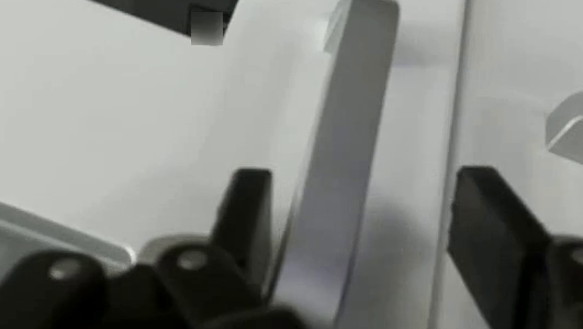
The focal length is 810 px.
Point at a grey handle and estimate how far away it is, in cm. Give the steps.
Location: (314, 256)
Endpoints: (307, 154), (370, 168)
Span in the image = √((370 - 307)² + (168 - 154)²) = 65 px
Real span ≈ 1.3 cm
Distance = focal length × real span / span in the image = 810 × 1.3 / 65 = 16.2 cm
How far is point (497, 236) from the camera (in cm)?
15.5
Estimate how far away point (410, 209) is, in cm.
18.7
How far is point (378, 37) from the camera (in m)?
0.192
